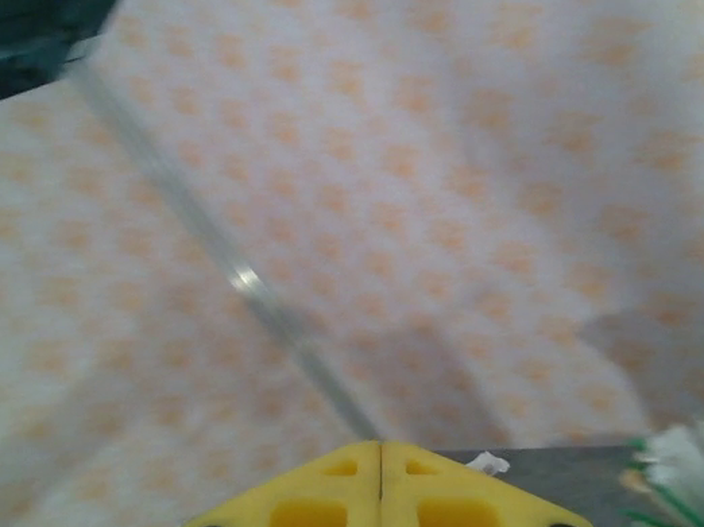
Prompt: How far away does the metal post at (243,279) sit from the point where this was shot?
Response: 994 mm

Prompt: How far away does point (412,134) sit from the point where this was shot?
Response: 655 mm

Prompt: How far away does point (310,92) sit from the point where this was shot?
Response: 706 mm

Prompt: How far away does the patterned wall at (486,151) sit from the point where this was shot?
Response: 614 mm

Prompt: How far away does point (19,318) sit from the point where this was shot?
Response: 763 mm

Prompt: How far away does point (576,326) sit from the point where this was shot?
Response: 679 mm

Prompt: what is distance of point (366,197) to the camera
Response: 755 mm

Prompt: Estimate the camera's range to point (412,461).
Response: 81 mm

